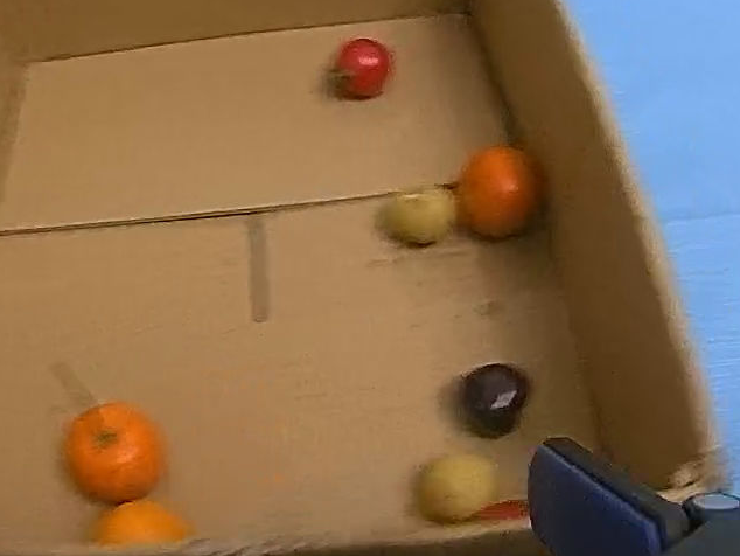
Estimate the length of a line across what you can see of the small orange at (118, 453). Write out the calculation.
Physical span ≈ 3.8 cm
Edges: (63, 453), (163, 453)
Span in pixels = 163 − 63 = 100 px
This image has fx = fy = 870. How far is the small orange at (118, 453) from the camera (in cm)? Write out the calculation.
Depth = focal length × physical span ÷ span in pixels = 870 × 3.8 ÷ 100 = 33.1 cm
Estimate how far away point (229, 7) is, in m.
0.48
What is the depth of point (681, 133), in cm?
44.0
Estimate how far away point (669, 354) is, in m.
0.24
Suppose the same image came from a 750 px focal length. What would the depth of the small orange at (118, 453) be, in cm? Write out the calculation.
Depth = focal length × physical span ÷ span in pixels = 750 × 3.8 ÷ 100 = 28.5 cm
